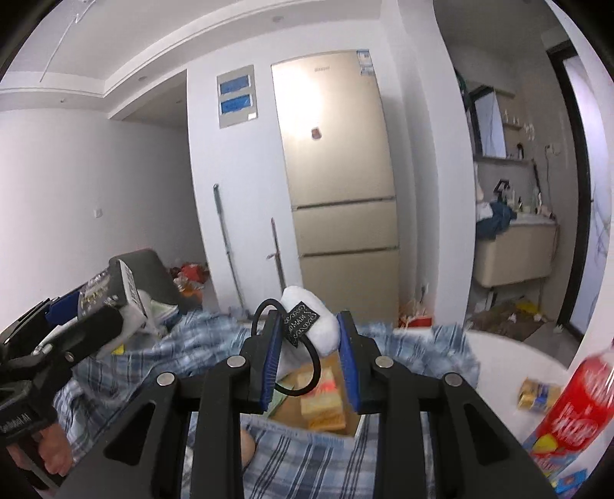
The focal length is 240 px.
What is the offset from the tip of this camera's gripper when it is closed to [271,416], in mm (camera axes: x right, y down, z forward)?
(-55, 211, 172)

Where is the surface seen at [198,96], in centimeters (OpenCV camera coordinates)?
(-91.6, -135.9, 150.8)

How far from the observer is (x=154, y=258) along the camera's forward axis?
1034 millimetres

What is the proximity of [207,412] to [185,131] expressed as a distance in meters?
4.190

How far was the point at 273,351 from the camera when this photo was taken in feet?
0.283

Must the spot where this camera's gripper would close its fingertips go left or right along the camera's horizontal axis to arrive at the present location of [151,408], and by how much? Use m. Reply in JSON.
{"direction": "left", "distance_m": 0.046}

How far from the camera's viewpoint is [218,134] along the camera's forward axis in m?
1.591

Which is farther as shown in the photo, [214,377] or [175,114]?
[175,114]

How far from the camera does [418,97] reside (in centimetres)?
101.9

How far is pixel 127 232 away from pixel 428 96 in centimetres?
317.5

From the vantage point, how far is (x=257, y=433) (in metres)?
0.270

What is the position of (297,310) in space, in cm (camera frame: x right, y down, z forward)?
(-0.4, 2.6, 11.1)

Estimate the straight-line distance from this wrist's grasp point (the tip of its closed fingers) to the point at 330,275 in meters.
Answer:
1.105

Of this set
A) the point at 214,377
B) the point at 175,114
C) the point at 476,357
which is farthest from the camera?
the point at 175,114

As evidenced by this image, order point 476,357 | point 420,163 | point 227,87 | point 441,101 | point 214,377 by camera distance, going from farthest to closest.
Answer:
point 227,87 → point 420,163 → point 441,101 → point 476,357 → point 214,377

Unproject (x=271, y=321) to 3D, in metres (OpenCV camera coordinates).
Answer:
(-0.016, 0.030, 0.105)

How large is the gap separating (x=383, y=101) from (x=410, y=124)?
263 mm

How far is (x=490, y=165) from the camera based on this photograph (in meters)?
1.275

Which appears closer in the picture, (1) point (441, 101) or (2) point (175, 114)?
(1) point (441, 101)

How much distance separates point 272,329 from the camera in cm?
9.8

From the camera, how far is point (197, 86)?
148.0 cm

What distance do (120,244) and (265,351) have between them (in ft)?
9.865

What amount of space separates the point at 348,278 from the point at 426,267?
60.8 cm

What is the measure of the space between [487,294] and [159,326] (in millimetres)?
2152

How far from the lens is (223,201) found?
1751mm

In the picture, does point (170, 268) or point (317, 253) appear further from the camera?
point (170, 268)

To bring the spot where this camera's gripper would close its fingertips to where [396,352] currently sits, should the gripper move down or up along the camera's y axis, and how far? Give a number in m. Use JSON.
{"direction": "down", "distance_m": 0.141}
